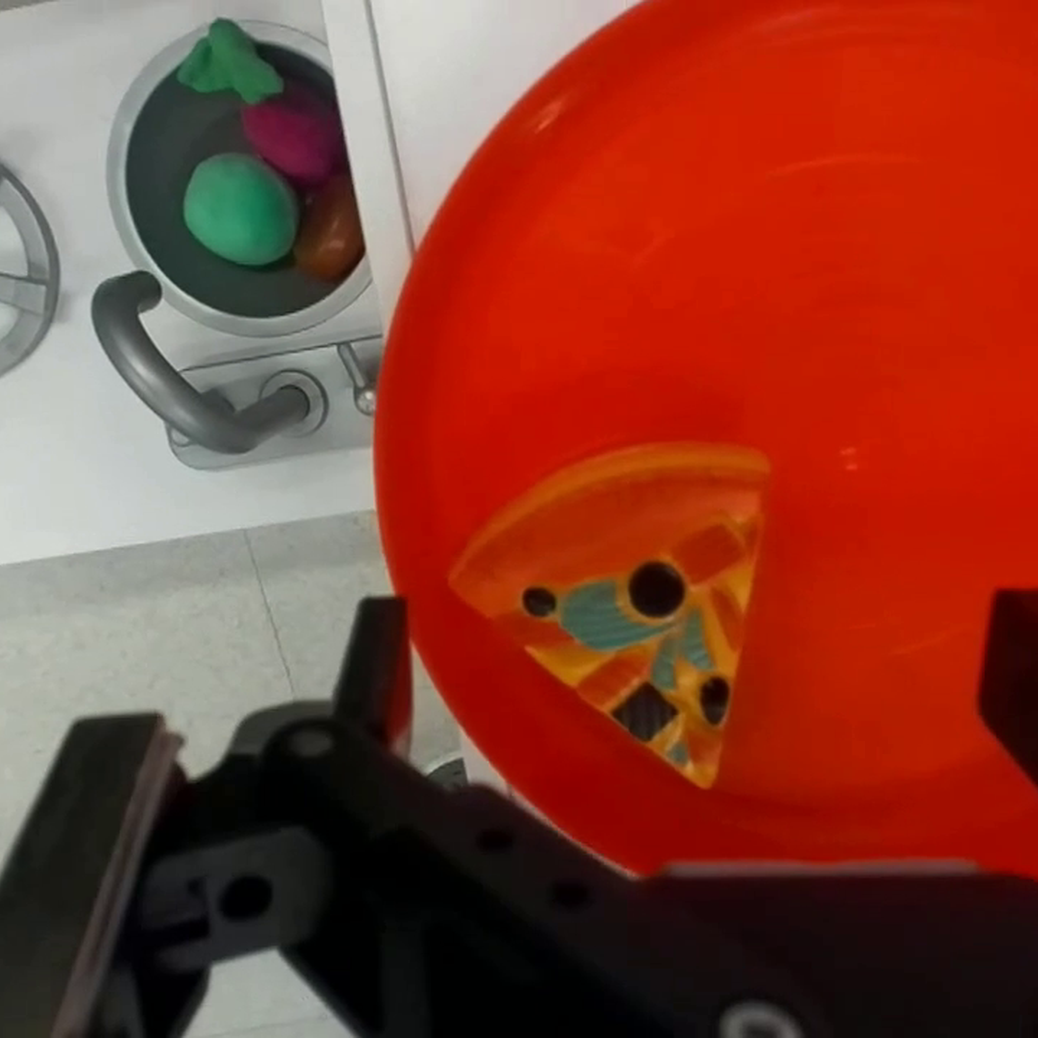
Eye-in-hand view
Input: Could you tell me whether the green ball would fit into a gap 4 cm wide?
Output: no
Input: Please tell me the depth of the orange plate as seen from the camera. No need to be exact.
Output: 20 cm from the camera.
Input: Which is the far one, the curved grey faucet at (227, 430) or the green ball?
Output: The farther one is the green ball.
